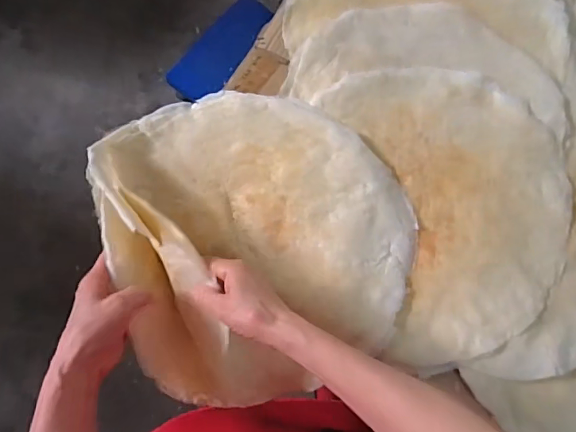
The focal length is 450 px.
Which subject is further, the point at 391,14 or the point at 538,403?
the point at 391,14

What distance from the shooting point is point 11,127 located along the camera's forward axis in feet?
3.907

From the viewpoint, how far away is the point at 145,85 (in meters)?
1.317

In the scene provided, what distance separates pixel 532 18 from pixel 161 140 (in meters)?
0.497

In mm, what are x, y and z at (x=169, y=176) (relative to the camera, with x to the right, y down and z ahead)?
(-136, -45, 514)

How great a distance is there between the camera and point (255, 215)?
0.521 meters

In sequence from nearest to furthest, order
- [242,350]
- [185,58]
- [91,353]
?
1. [91,353]
2. [242,350]
3. [185,58]

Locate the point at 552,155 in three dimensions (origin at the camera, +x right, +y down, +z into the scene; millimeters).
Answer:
(323, -74, 546)

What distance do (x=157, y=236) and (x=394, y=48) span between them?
0.379 metres

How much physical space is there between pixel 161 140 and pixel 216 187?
0.089 metres

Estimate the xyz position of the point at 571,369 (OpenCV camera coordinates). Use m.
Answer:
(0.313, 0.169, 0.493)

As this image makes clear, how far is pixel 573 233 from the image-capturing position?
53.7cm

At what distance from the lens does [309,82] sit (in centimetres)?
56.8

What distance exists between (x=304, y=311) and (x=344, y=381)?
135 mm

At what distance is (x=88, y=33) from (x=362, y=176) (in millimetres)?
1079

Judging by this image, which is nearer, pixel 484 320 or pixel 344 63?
pixel 484 320

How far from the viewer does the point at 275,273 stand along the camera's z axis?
0.508 meters

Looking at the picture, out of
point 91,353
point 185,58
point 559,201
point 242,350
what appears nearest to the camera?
point 91,353

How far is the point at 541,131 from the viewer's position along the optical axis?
54.1 cm

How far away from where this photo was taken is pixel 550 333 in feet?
1.663

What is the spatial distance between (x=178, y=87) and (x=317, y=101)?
85.2 cm

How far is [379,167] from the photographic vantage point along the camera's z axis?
535mm
